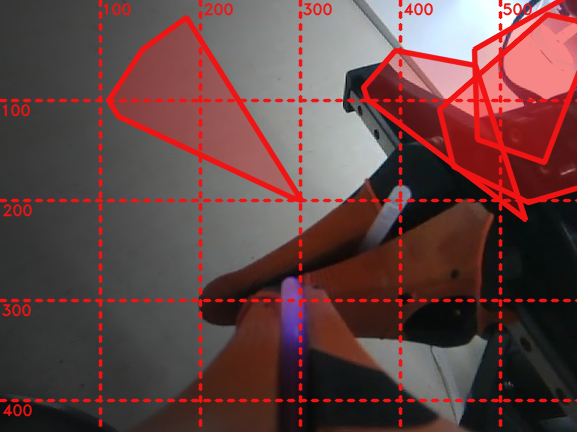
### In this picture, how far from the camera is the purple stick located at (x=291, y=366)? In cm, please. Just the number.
9.3

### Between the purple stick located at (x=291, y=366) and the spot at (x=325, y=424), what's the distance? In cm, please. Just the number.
3.0

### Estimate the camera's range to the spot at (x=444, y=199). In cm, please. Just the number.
17.1

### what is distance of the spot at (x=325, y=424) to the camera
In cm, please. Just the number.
6.3

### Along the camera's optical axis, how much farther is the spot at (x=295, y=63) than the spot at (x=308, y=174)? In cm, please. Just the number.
9.4

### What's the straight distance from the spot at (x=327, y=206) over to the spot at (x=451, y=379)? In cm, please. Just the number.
20.9

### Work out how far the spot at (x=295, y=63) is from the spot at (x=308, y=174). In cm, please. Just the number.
17.8

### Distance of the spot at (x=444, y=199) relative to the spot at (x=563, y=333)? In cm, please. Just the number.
5.8

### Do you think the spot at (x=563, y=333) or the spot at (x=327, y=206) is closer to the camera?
spot at (x=563, y=333)

